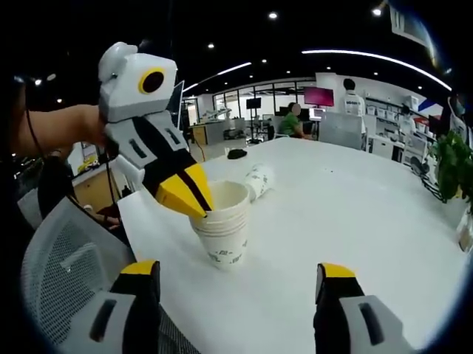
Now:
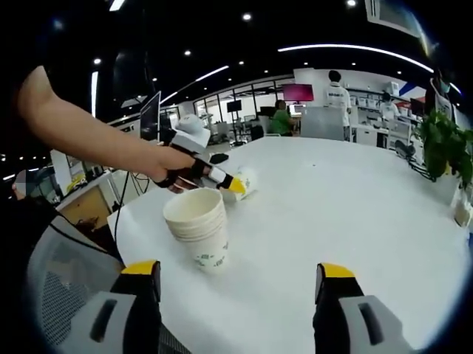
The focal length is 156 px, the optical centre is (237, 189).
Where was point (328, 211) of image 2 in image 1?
[342, 219]
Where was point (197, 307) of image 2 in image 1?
[207, 303]
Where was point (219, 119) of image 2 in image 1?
[238, 115]
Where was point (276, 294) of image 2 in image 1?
[288, 296]
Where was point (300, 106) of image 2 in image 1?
[320, 110]
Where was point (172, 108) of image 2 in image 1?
[191, 99]
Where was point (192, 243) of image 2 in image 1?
[211, 237]
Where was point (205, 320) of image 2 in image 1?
[214, 316]
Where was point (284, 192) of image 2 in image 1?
[302, 195]
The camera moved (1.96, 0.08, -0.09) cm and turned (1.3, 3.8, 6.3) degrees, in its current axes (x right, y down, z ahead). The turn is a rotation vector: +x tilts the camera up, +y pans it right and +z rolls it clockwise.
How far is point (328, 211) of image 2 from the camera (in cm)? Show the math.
In image 1: (342, 219)
Lens distortion: too large to triangulate
Depth by eye ≈ 29.0 cm
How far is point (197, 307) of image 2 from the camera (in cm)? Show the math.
In image 1: (207, 303)
Lens distortion: too large to triangulate
Depth by eye ≈ 15.6 cm
